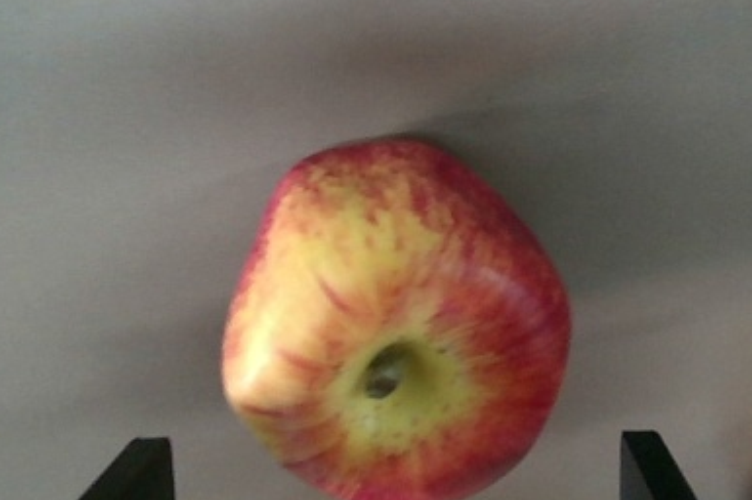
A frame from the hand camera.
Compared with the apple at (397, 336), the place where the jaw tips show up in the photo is lower.
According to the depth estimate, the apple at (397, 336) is 14 cm from the camera.
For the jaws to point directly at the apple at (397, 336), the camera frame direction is up.
